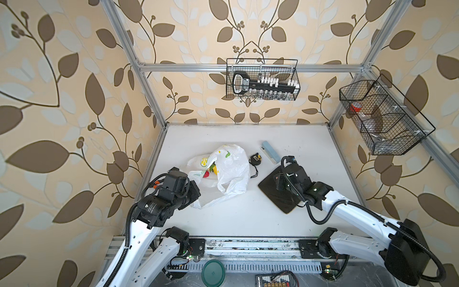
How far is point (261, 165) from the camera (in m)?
1.028
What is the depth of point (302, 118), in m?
1.236
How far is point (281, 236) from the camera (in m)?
0.795
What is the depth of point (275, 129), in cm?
121.0
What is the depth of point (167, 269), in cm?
71.7
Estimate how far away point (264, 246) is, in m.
0.767
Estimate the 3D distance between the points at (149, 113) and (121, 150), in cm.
35.9
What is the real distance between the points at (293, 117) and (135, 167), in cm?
102.3
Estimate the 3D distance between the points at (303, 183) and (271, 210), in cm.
31.4
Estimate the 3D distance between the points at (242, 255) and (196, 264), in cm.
19.0
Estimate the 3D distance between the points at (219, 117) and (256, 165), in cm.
43.5
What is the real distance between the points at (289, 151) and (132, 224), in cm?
88.3
